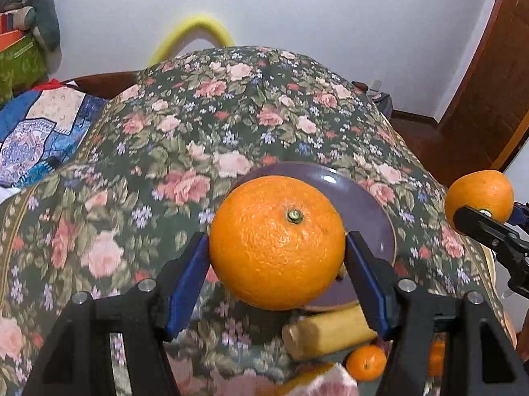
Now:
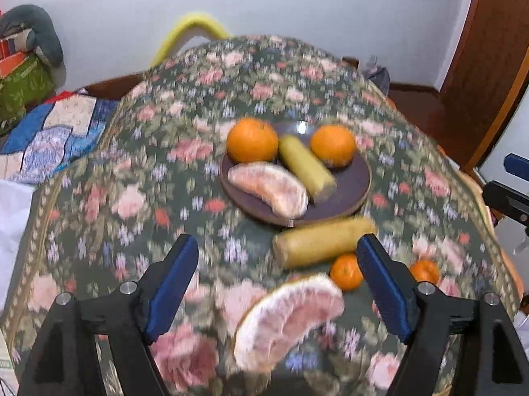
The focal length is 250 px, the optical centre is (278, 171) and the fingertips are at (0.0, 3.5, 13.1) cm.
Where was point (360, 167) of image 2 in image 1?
[383, 226]
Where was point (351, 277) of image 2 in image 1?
[372, 370]
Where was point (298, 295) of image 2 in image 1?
[313, 394]
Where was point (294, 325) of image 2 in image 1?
out of view
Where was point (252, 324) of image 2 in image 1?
out of view
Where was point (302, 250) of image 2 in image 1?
[318, 341]
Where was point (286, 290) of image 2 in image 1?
[300, 389]
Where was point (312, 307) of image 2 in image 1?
out of view
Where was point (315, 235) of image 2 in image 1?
[334, 325]
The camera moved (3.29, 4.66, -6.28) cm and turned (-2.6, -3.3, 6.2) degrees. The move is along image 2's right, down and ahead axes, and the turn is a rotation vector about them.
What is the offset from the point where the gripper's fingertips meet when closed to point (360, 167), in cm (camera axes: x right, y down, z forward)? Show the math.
Same point in image 1: (383, 226)
Lens distortion: too large to triangulate
Depth ~ 32.2 cm
Right of the camera ~ 10.9 cm
Down from the camera ~ -0.7 cm
From the fingertips = (right, down, depth) - fingertips = (10.9, -0.7, 32.2) - (0.0, 3.5, 13.1) = (10.9, -4.2, 19.1) cm
Is that point where the fingertips would close? no
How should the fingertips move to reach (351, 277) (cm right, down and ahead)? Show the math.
Same point in image 1: (372, 370)
Lens distortion: too large to triangulate
Depth ~ 20.5 cm
Right of the camera ~ 6.6 cm
Down from the camera ~ 9.6 cm
From the fingertips = (right, down, depth) - fingertips = (6.6, 9.6, 20.5) - (0.0, 3.5, 13.1) = (6.6, 6.1, 7.4) cm
Is that point where the fingertips would close? no
